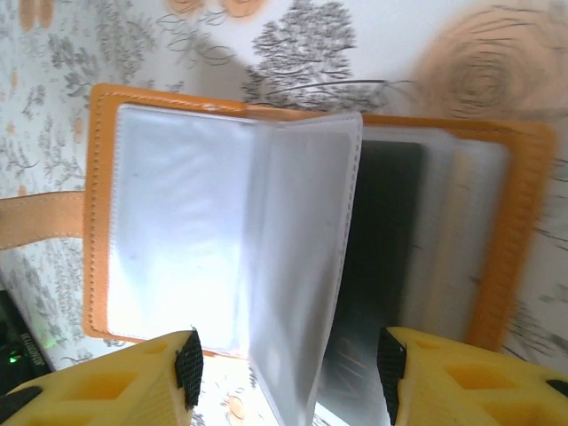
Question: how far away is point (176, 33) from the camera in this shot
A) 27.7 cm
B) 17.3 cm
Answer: B

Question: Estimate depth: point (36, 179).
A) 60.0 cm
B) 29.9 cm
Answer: B

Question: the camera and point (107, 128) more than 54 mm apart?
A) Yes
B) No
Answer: A

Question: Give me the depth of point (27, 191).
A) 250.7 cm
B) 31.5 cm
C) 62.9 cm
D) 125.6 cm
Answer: B

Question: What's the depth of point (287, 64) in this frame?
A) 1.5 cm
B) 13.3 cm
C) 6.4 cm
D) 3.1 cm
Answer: B

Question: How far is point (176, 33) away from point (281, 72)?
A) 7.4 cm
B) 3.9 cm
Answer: A

